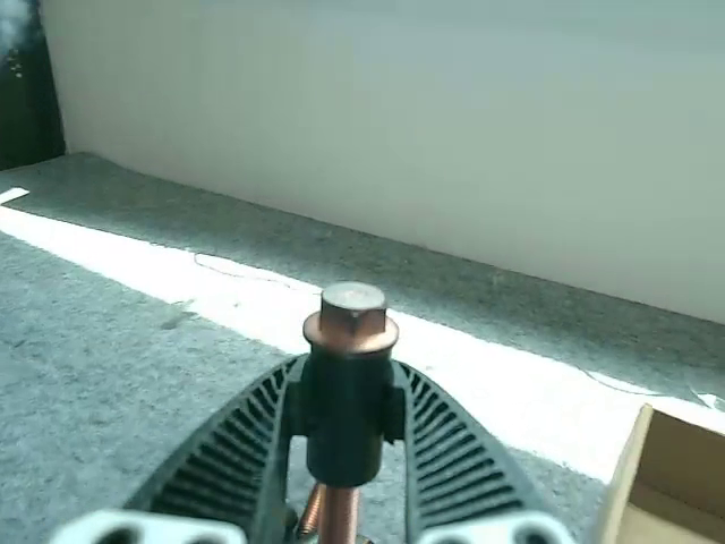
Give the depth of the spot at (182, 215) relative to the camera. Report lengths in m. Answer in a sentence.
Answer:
The camera is 0.549 m from the spot at (182, 215).
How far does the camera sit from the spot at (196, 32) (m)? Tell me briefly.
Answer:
Looks like 0.536 m.
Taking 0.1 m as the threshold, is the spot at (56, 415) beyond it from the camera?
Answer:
Yes.
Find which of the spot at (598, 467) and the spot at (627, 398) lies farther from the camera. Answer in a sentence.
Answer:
The farther one is the spot at (627, 398).
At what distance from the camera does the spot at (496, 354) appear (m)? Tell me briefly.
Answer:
About 0.370 m from the camera.
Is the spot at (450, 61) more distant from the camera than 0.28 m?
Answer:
Yes.
